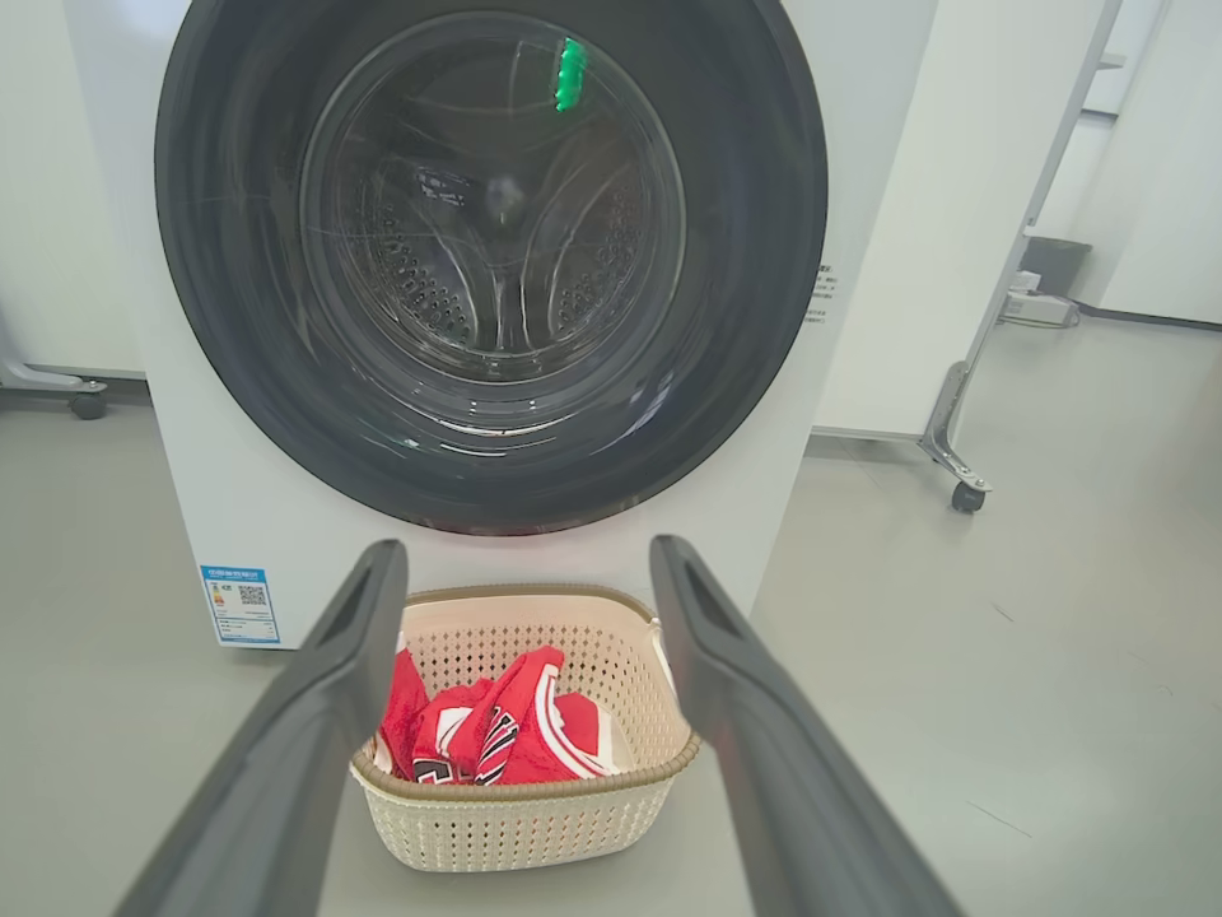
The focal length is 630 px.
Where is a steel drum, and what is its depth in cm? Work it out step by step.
Pixel: (490, 255)
Edge pixels: (305, 218), (678, 188)
Apparent size = √((678 − 305)² + (218 − 188)²) = 374 px
True size ≈ 29.9 cm
Depth = focal length × true size ÷ apparent size = 630 × 29.9 ÷ 374 = 50.4 cm
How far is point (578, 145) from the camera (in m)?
0.488
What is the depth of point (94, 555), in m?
0.767
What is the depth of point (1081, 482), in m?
1.244
